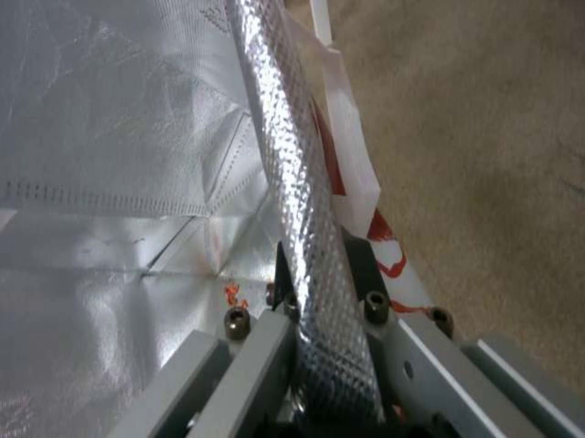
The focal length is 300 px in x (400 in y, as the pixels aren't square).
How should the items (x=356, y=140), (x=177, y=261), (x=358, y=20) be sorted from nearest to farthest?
(x=356, y=140) < (x=177, y=261) < (x=358, y=20)

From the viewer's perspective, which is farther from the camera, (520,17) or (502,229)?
(520,17)

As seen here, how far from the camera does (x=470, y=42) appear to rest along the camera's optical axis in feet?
2.52

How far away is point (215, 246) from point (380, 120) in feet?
1.91

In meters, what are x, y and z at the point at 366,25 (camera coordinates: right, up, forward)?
(0.242, 0.489, 0.967)

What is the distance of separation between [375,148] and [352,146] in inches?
22.83

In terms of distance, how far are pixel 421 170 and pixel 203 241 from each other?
509mm

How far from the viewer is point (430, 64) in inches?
30.93

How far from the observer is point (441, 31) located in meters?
0.83

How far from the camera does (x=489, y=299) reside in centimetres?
47.6

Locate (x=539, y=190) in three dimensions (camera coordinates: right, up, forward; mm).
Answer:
(452, 45, 536)

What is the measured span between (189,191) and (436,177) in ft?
1.73

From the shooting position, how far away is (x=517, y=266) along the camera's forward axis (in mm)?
487

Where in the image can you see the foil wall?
[305, 201]

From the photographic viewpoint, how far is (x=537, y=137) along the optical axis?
58.5 cm

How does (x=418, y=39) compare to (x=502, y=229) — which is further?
(x=418, y=39)

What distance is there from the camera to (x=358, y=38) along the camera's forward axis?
37.52 inches

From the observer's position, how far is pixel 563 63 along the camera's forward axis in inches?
25.26
